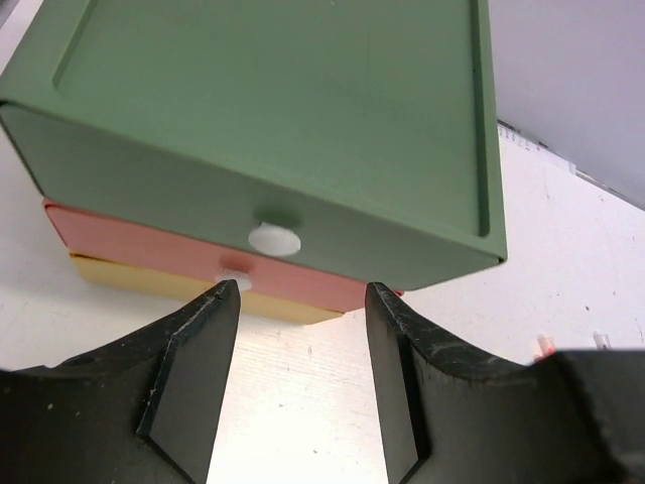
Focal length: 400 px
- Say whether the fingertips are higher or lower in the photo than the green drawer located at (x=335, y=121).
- Lower
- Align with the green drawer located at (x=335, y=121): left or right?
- Right
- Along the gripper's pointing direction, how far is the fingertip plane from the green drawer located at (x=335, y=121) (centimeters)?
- 5.0 cm
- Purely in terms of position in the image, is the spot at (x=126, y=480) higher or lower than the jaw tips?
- Lower
